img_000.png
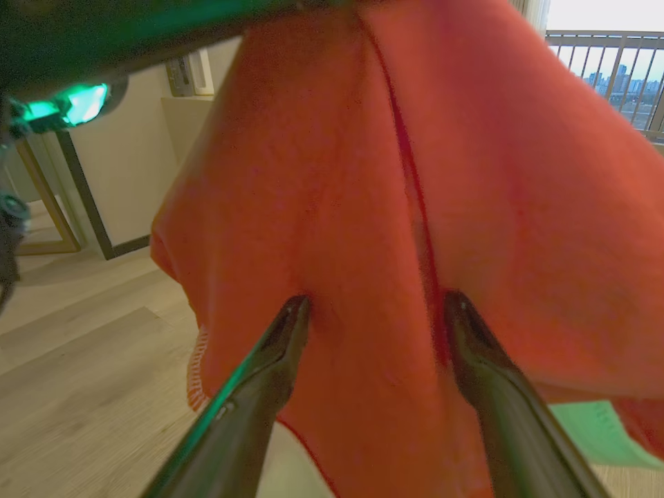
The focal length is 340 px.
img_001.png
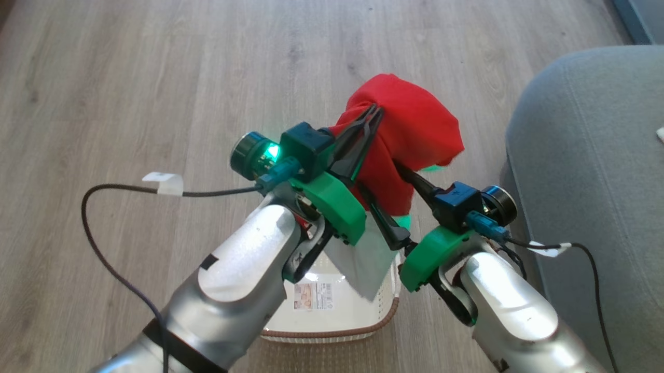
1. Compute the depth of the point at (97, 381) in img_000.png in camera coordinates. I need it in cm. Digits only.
82.2
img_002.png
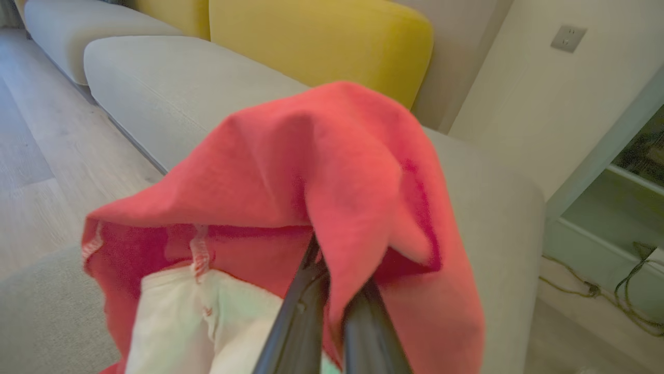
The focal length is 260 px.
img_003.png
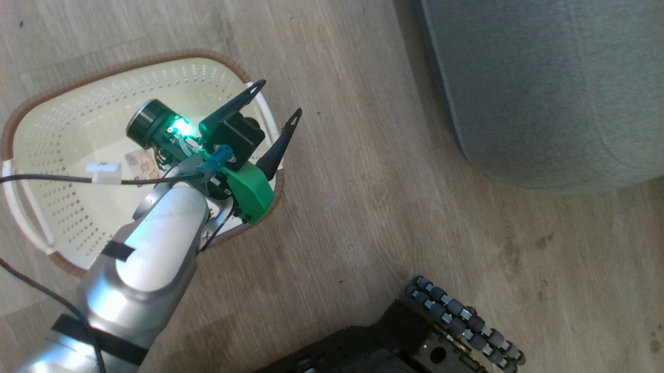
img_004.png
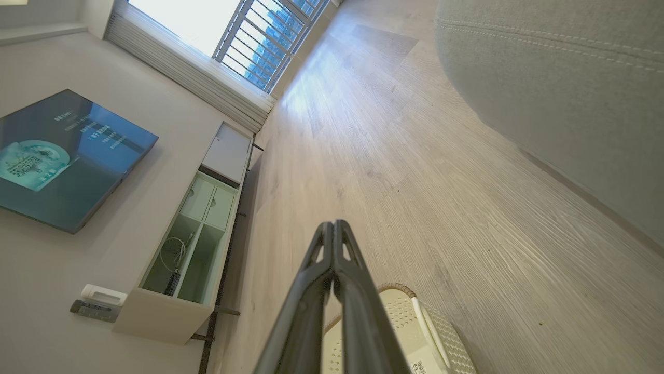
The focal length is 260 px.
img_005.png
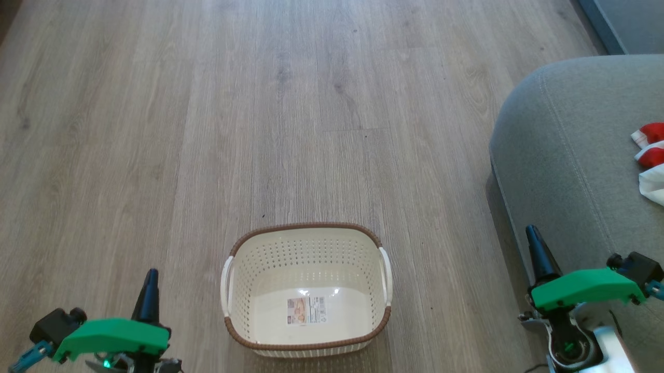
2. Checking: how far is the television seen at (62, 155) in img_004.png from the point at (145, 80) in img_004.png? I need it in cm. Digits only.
186.5
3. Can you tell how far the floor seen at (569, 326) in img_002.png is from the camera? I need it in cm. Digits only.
72.6
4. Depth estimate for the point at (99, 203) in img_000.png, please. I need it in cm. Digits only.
131.6
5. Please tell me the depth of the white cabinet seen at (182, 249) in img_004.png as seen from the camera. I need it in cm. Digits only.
153.8
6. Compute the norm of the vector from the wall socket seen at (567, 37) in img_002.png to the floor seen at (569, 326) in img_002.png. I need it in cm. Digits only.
91.5
